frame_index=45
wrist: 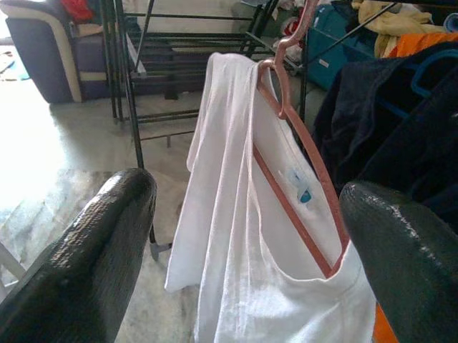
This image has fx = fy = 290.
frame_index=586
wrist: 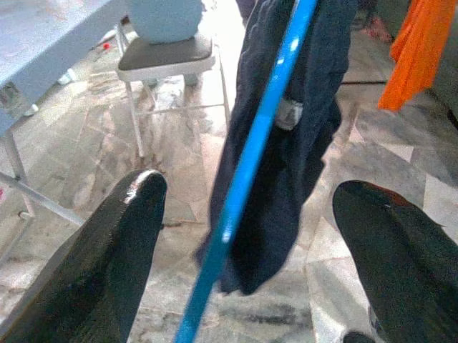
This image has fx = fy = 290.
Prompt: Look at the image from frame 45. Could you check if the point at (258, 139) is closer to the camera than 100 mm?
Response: No.

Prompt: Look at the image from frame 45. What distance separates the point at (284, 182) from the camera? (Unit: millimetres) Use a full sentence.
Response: From the lens, the point at (284, 182) is about 288 mm away.

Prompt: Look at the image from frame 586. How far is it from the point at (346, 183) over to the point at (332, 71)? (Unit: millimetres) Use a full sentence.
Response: The estimated distance from the point at (332, 71) to the point at (346, 183) is 73 mm.

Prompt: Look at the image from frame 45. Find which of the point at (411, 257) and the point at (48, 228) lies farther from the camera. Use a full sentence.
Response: Between the point at (48, 228) and the point at (411, 257), the one that lies farther from the camera is the point at (48, 228).

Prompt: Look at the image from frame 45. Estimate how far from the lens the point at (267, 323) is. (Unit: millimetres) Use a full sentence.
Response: The point at (267, 323) has a depth from the camera of 301 mm.

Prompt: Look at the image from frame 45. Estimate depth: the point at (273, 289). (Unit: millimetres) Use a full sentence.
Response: The camera depth at the point at (273, 289) is 292 mm.

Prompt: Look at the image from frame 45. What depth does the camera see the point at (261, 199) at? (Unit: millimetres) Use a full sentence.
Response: Measured from the camera, the point at (261, 199) is 311 mm away.

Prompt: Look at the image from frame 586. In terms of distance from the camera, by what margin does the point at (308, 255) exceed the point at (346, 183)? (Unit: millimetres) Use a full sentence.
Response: Seen from the camera, the point at (308, 255) lies further off than the point at (346, 183) by about 819 mm.

